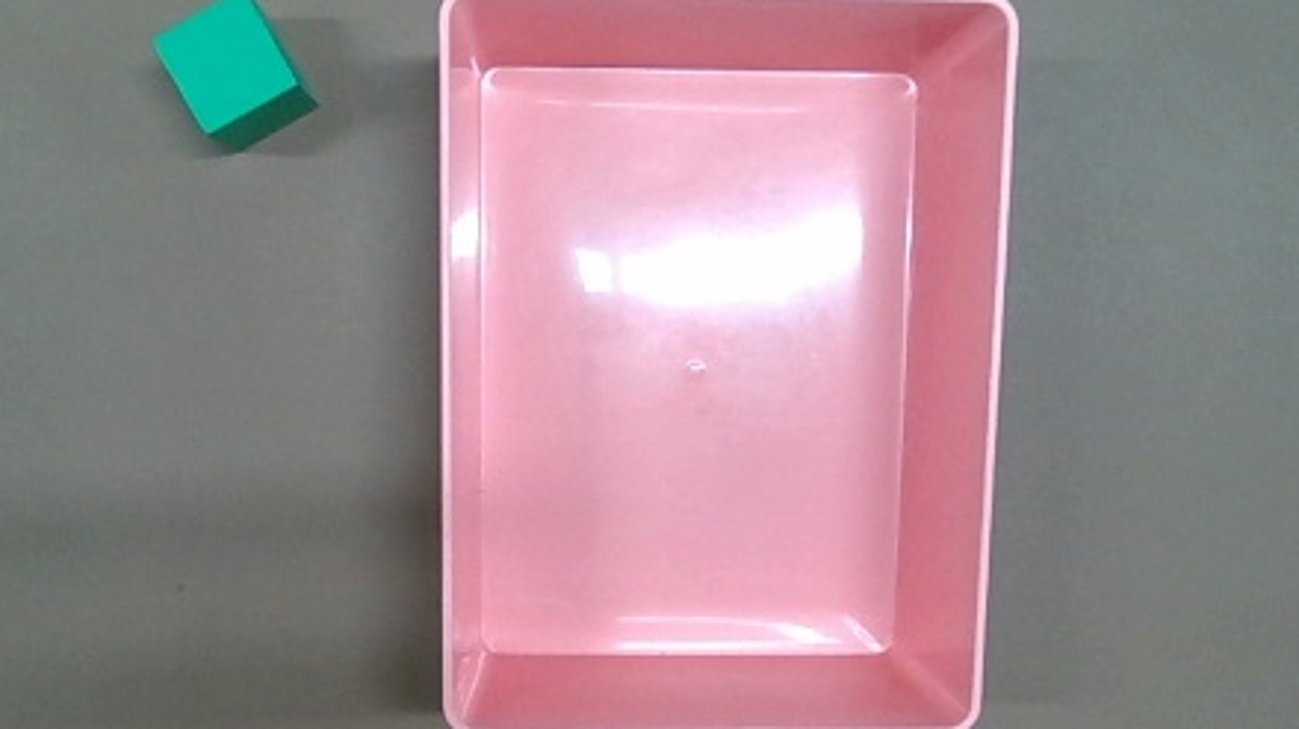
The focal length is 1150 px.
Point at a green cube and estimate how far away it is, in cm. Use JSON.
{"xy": [225, 57], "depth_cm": 50.8}
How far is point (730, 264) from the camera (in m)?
0.574
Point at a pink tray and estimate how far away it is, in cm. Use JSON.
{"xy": [730, 199], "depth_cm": 57.0}
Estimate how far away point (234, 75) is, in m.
0.509
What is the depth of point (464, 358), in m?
0.534
